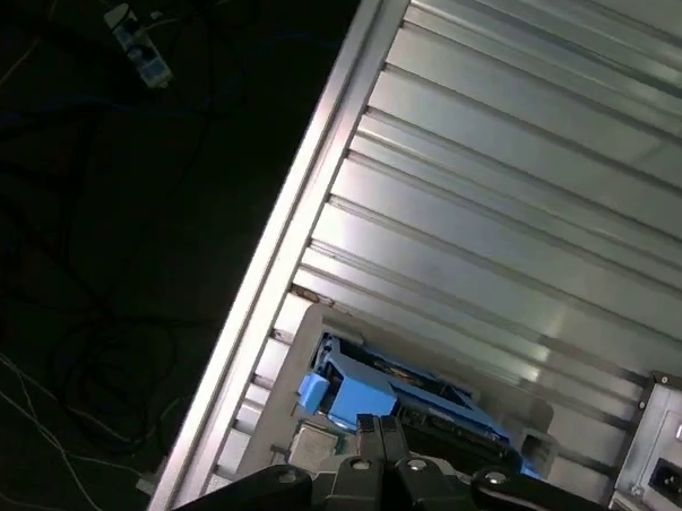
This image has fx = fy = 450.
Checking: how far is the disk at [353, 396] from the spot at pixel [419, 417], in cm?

approximately 3.4 centimetres

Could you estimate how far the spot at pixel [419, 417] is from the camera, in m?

approximately 0.209 metres

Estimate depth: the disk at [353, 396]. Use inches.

approximately 8.0 inches

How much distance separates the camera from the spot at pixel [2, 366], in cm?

approximately 117.5 centimetres

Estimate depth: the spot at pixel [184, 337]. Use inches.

approximately 46.3 inches

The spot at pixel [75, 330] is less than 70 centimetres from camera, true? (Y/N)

N

